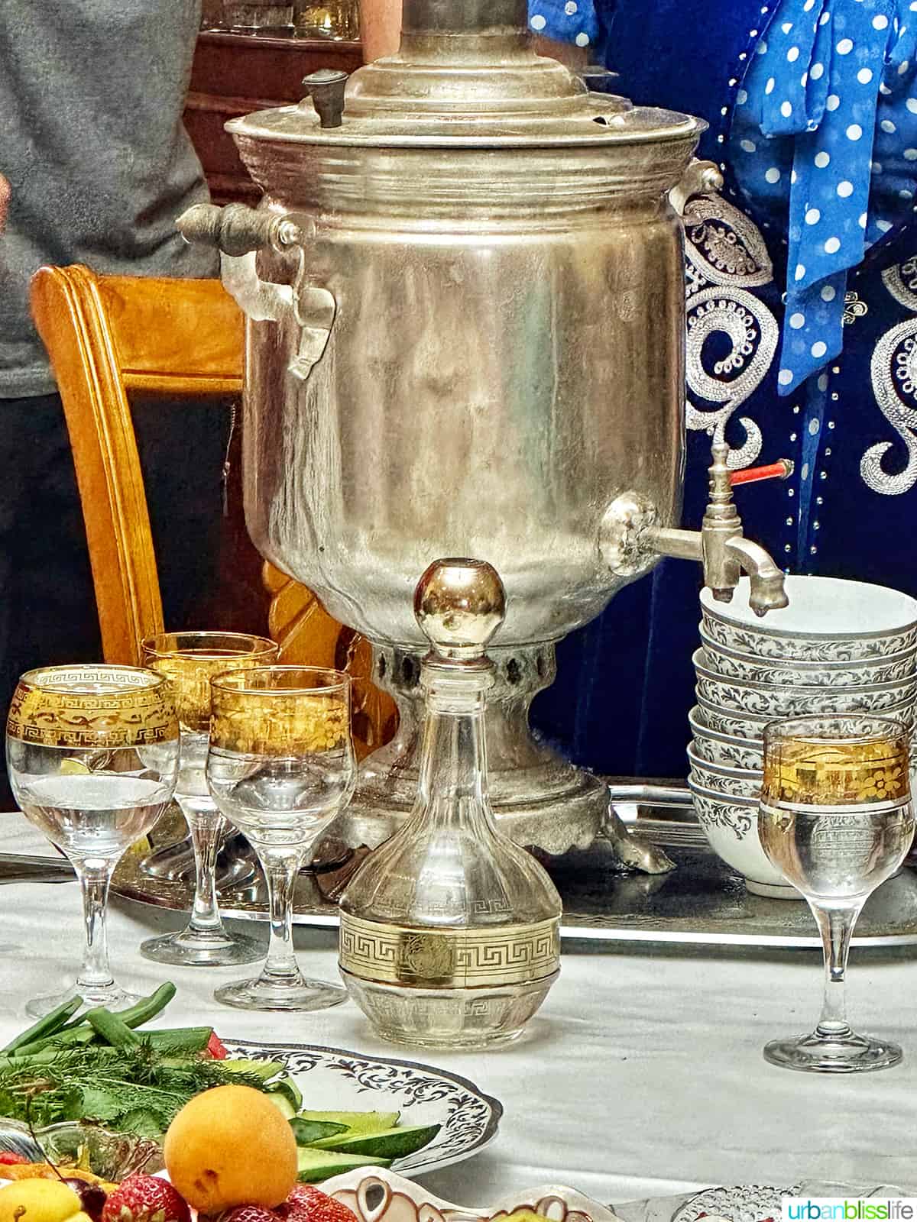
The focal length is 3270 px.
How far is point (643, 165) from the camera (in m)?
1.746
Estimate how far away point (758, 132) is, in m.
2.105
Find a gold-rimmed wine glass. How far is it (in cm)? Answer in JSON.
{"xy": [280, 800], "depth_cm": 161.6}
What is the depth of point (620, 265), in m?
1.751
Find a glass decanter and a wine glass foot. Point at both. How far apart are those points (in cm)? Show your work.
Glass decanter: pixel (450, 861), depth: about 155.4 cm
Wine glass foot: pixel (833, 1054), depth: about 156.2 cm
Gap in the image plane: about 20.5 cm
Depth gap = 156.2 - 155.4 = 0.8 cm
Total distance = sqrt(gap in the image plane^2 + depth gap^2) = sqrt(20.5^2 + 0.8^2) = 20.5 cm
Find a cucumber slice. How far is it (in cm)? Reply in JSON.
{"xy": [383, 1142], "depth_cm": 139.6}
